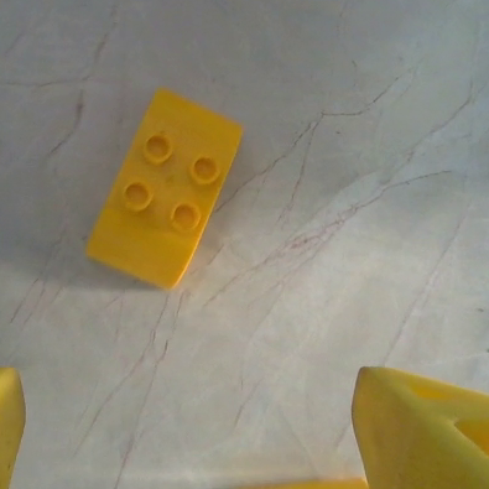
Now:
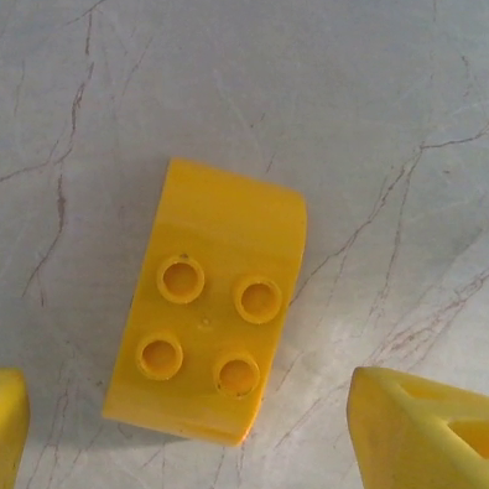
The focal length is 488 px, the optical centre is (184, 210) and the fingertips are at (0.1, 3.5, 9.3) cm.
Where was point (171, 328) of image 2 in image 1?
[146, 178]
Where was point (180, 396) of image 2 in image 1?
[144, 229]
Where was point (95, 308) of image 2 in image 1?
[90, 183]
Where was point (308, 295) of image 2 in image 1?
[238, 199]
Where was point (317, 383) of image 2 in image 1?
[238, 262]
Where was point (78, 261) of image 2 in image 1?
[84, 148]
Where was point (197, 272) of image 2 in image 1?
[168, 144]
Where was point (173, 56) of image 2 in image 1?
[169, 27]
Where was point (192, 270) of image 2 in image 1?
[165, 143]
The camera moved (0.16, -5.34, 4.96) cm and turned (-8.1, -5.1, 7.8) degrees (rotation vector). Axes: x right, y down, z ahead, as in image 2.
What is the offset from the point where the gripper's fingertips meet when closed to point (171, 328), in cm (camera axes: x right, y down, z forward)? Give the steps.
Same point in image 1: (146, 178)
Lens distortion: small
Without the rotation = (146, 178) rotated by (8.1, 5.1, -7.8) degrees = (180, 111)
Disparity in y = 111 - 328 = -217 px
Pixels from centre = 111 - 210 = -99 px
Depth = (focal length · move down - pixels from centre · move ahead) / disparity = (488 · (-5.34) - (-99) · 4.96) / (-217) = (-2605.92 - (-491.04)) / (-217) = -2114.88 / (-217) = 9.7 cm
Right of the camera = (x - centre x) · depth / focal length = (171 - 184) · 9.7 / 488 = -0.3 cm
Down from the camera = (y - centre y) · depth / focal length = (328 - 210) · 9.7 / 488 = 2.3 cm
Offset = (right, down, depth) - fingertips = (-0.3, 2.3, 9.7) - (0.1, 3.5, 9.3) = (-0.4, -1.2, 0.4) cm
Is that point where the fingertips would close? maybe
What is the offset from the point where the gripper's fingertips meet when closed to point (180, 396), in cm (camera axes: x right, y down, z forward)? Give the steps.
Same point in image 1: (144, 229)
Lens distortion: small
Without the rotation = (144, 229) rotated by (8.1, 5.1, -7.8) degrees = (186, 162)
Disparity in y = 162 - 396 = -234 px
Pixels from centre = 162 - 210 = -48 px
Depth = (focal length · move down - pixels from centre · move ahead) / disparity = (488 · (-5.34) - (-48) · 4.96) / (-234) = (-2605.92 - (-238.08)) / (-234) = -2367.84 / (-234) = 10.1 cm
Right of the camera = (x - centre x) · depth / focal length = (180 - 184) · 10.1 / 488 = -0.1 cm
Down from the camera = (y - centre y) · depth / focal length = (396 - 210) · 10.1 / 488 = 3.8 cm
Offset = (right, down, depth) - fingertips = (-0.1, 3.8, 10.1) - (0.1, 3.5, 9.3) = (-0.2, 0.3, 0.8) cm
Is that point where the fingertips would close? maybe
